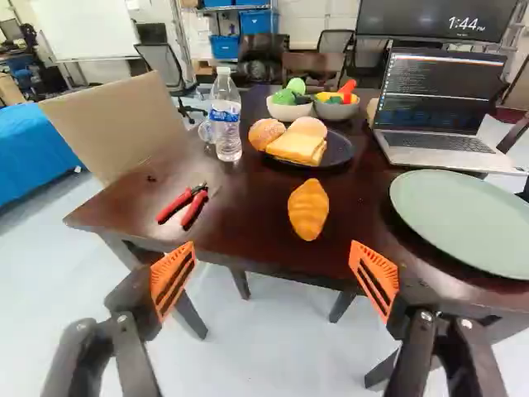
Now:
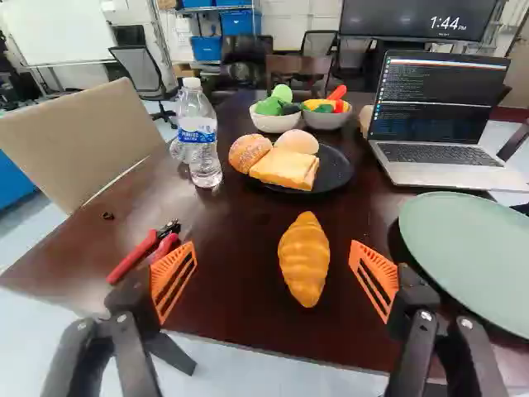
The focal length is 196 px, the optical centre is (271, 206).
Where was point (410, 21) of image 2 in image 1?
[428, 22]
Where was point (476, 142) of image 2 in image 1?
[474, 133]
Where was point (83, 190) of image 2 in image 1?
[120, 166]
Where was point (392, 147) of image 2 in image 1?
[394, 135]
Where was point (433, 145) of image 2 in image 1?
[433, 134]
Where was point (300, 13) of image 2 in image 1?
[317, 13]
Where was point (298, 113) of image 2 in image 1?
[310, 104]
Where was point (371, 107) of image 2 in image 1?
[377, 99]
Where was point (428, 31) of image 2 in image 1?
[446, 31]
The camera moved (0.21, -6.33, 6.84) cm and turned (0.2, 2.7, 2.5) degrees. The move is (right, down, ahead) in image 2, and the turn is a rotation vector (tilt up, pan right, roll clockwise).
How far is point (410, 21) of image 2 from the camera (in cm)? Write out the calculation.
In image 1: (428, 22)
Lens distortion: too large to triangulate
Depth by eye ≈ 234.1 cm
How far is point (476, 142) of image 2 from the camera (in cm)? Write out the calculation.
In image 1: (474, 133)
Lens distortion: too large to triangulate
Depth by eye ≈ 52.7 cm
